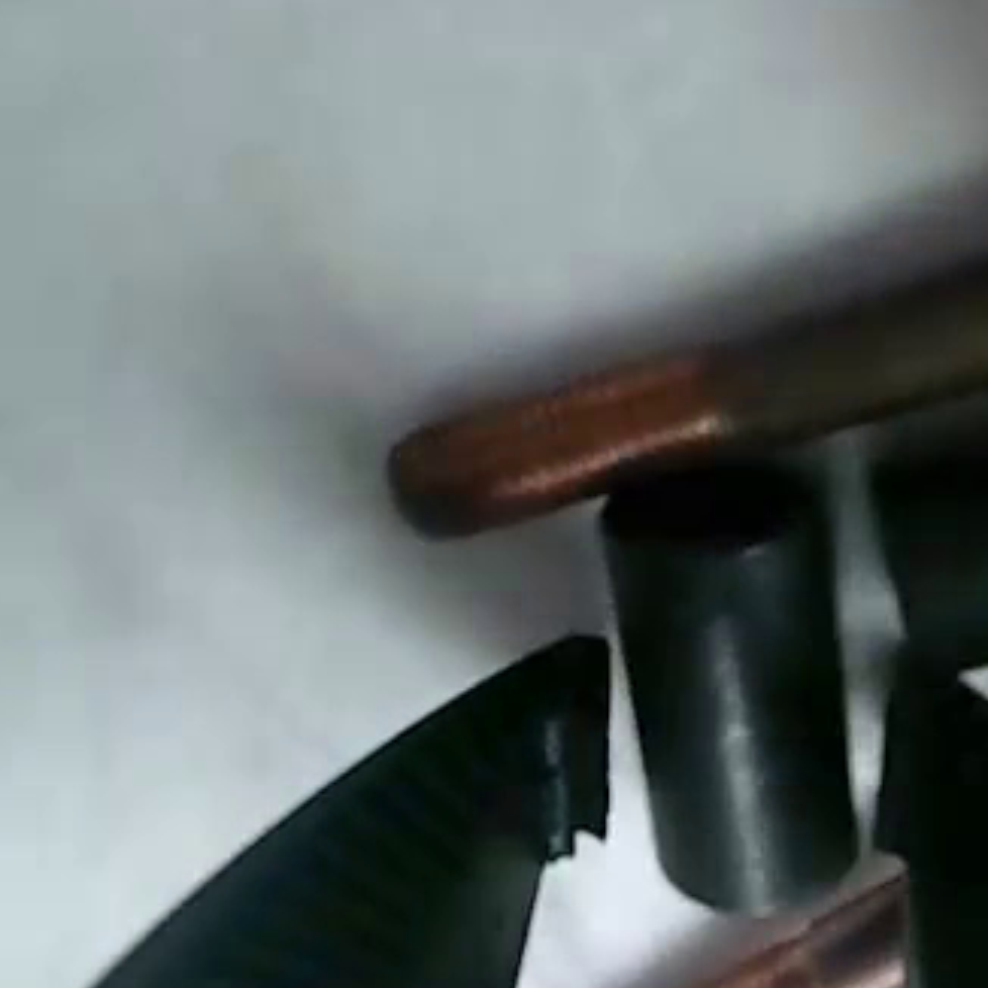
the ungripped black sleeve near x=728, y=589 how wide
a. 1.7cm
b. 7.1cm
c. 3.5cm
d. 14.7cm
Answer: a.
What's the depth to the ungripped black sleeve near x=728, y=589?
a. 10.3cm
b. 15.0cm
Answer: a.
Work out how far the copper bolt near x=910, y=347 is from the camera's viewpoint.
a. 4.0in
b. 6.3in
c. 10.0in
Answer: a.
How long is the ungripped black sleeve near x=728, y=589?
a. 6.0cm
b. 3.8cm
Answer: b.
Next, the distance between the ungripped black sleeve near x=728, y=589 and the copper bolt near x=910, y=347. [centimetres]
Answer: 2.3cm
